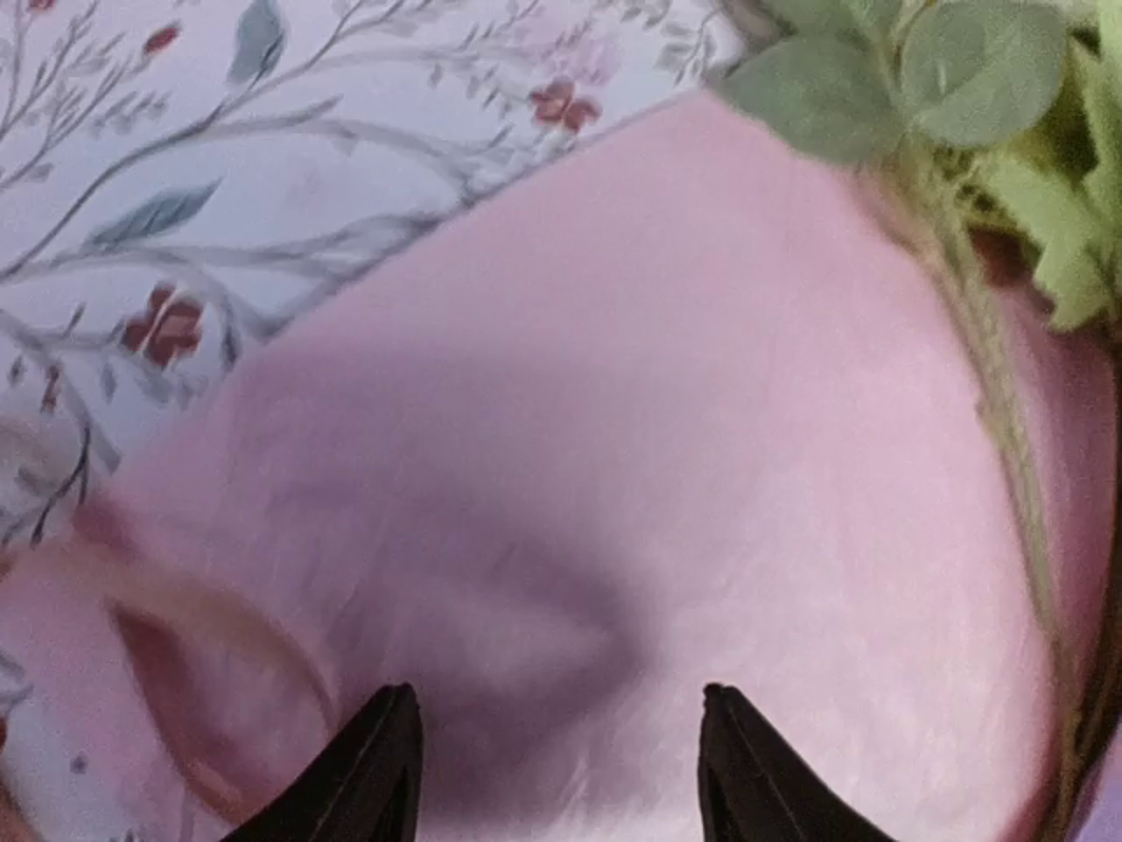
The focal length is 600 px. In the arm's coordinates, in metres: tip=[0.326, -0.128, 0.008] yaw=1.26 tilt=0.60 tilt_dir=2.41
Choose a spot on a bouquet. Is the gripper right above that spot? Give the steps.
Bouquet: pixel (975, 109)
Spot straight below the gripper: (544, 697)
Offset right in the image ≈ 0.082 m
Offset up in the image ≈ 0.115 m
Image right, in the arm's axes = (cos(yaw), sin(yaw)) = (cos(1.26), sin(1.26)) = (0.306, 0.952)
Image up, in the arm's axes = (-sin(yaw), cos(yaw)) = (-0.952, 0.306)
Move = offset right · image right + offset up · image up = 0.082 · (0.306, 0.952) + 0.115 · (-0.952, 0.306) = (-0.084, 0.113) m
Target = tip + move = (0.326, -0.128) + (-0.084, 0.113) = (0.242, -0.015) m
Length of the move = √((-0.084)² + 0.113²) = 0.141 m
Lined up (within 0.02 m)? 0.141 ≥ 0.02, so no
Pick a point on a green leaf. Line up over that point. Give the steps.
Green leaf: pixel (816, 88)
Spot straight below the gripper: (544, 697)
Offset right in the image ≈ 0.064 m
Offset up in the image ≈ 0.132 m
Image right, in the arm's axes = (cos(yaw), sin(yaw)) = (cos(1.26), sin(1.26)) = (0.306, 0.952)
Image up, in the arm's axes = (-sin(yaw), cos(yaw)) = (-0.952, 0.306)
Move = offset right · image right + offset up · image up = 0.064 · (0.306, 0.952) + 0.132 · (-0.952, 0.306) = (-0.106, 0.101) m
Target = tip + move = (0.326, -0.128) + (-0.106, 0.101) = (0.220, -0.027) m
Length of the move = √((-0.106)² + 0.101²) = 0.146 m
Already lined up (within 0.02 m)? 0.146 ≥ 0.02, so no
